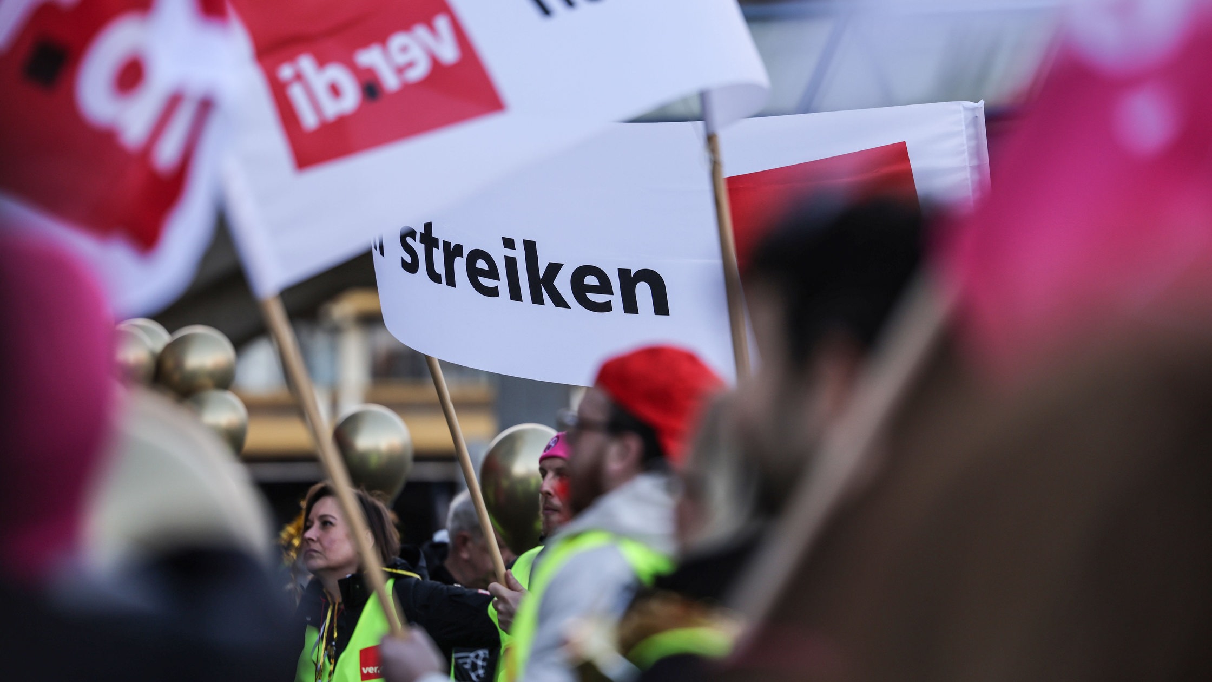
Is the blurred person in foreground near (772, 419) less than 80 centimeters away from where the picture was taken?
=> no
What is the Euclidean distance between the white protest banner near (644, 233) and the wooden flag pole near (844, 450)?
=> 260 centimeters
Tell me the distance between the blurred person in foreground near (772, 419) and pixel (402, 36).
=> 156 centimeters
